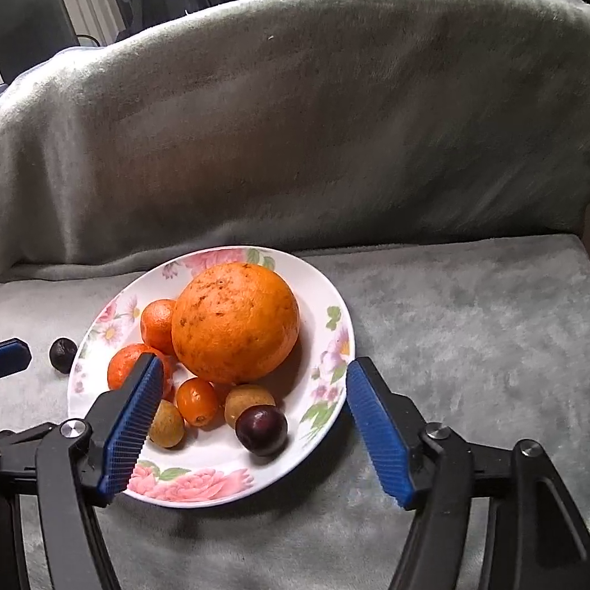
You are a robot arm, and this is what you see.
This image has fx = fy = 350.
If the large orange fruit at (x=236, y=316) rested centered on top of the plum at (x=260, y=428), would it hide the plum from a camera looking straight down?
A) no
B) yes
B) yes

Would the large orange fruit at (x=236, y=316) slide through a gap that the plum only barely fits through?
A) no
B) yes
A) no

